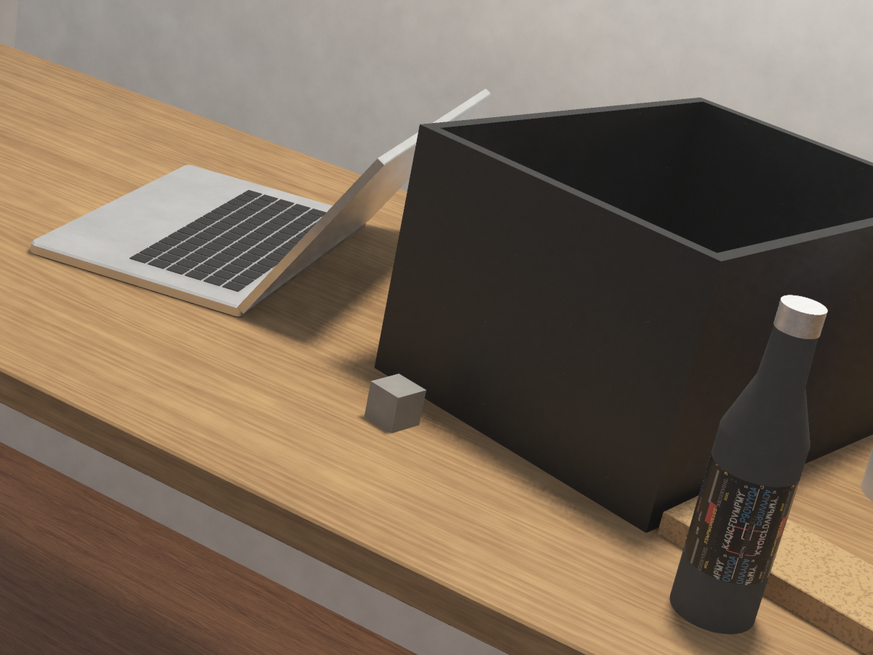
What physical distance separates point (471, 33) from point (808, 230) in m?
0.780

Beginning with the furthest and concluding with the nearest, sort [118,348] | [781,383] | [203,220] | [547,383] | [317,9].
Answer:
[317,9]
[203,220]
[118,348]
[547,383]
[781,383]

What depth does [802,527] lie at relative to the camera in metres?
1.183

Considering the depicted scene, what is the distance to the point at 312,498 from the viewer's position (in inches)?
42.67

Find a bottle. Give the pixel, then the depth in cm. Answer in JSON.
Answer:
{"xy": [751, 481], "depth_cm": 97.6}

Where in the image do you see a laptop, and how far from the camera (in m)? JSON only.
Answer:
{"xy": [225, 231], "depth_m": 1.508}

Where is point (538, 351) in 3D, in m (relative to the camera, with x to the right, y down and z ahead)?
(0.079, 0.019, 1.173)

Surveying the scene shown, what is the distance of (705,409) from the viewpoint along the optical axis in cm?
111.6

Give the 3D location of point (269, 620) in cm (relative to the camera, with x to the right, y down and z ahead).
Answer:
(-26.7, 46.8, 241.7)

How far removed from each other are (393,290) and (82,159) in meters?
0.549

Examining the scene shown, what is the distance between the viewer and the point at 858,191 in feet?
4.557

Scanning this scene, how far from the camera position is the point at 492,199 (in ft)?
3.873

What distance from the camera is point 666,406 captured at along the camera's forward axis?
3.595 feet

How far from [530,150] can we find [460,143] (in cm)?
14.2

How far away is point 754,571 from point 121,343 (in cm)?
55.7

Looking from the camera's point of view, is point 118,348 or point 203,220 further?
point 203,220

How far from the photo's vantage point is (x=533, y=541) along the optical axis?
108.6 cm

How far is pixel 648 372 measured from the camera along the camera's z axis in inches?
43.40

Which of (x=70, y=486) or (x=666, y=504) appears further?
(x=70, y=486)
